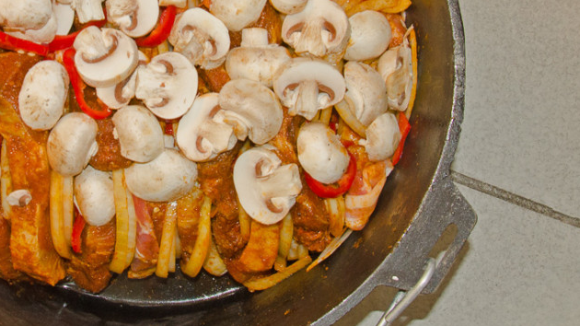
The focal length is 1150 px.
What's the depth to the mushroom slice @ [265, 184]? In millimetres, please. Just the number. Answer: 557
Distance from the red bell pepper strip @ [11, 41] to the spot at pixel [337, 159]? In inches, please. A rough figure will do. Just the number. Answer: 7
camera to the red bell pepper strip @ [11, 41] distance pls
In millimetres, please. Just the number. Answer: 569
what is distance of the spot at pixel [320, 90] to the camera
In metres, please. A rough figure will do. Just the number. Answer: 0.57
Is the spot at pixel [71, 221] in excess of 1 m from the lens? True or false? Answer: False
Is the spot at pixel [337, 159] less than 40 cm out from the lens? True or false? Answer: False
